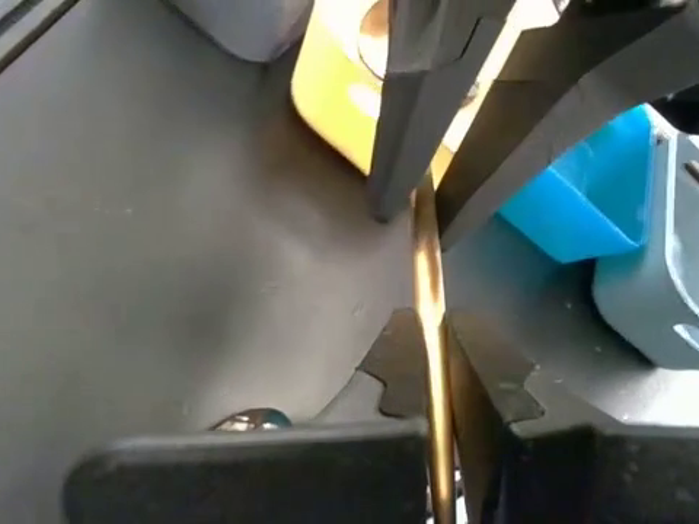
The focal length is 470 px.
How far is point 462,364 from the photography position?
0.08m

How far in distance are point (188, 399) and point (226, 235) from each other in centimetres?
8.9

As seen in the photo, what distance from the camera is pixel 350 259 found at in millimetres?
299

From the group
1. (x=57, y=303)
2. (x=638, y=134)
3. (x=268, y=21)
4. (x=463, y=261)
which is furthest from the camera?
(x=638, y=134)

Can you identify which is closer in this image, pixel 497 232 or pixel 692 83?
pixel 692 83

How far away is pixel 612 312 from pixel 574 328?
0.108ft

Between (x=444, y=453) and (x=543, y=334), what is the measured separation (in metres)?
0.30

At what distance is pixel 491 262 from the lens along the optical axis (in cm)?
35.7

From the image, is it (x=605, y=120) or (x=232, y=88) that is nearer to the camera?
(x=605, y=120)

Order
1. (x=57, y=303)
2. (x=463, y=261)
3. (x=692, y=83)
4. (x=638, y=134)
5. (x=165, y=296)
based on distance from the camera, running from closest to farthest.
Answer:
(x=692, y=83) → (x=57, y=303) → (x=165, y=296) → (x=463, y=261) → (x=638, y=134)

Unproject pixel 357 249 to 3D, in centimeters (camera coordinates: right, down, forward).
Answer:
(0.6, -0.8, 30.4)

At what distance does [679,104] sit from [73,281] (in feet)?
0.84

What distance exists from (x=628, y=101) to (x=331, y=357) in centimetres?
20.1

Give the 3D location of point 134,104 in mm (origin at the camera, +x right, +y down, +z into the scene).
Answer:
(-118, -87, 270)

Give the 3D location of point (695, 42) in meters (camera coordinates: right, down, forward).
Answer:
(0.074, -0.047, 0.095)

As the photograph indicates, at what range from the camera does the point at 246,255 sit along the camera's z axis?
0.27m

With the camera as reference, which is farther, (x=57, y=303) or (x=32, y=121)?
(x=32, y=121)

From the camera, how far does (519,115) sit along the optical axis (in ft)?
0.39

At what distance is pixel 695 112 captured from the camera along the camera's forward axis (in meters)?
0.15

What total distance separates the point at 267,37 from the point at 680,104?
0.782 ft

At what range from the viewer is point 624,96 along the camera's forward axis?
10.7cm

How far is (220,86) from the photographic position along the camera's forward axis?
0.986ft

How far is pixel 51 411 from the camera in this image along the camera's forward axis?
204 millimetres
